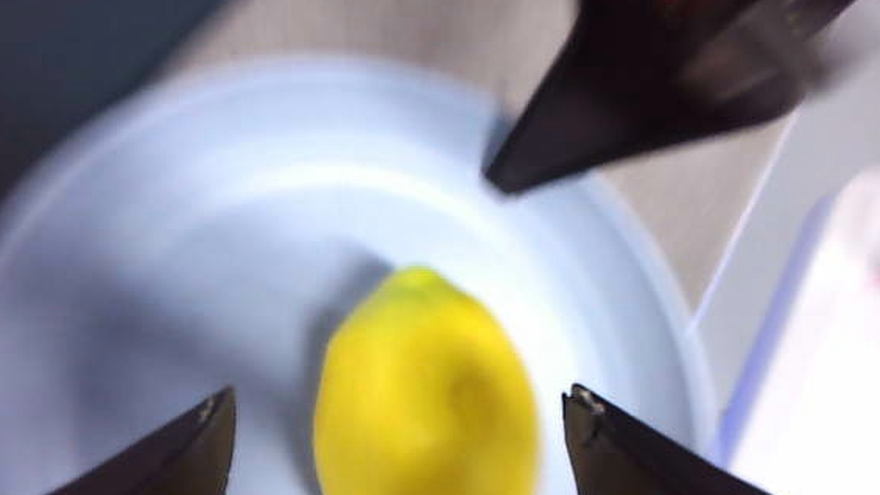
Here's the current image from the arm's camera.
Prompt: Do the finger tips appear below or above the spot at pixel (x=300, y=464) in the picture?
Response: The finger tips appear above the spot at pixel (x=300, y=464) in the picture.

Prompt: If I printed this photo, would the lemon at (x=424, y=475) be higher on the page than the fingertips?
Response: No.

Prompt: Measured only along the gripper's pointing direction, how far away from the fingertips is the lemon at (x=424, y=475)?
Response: 4.9 centimetres from the fingertips.

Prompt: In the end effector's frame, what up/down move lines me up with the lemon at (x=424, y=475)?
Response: The gripper should go 5.1 centimetres down.

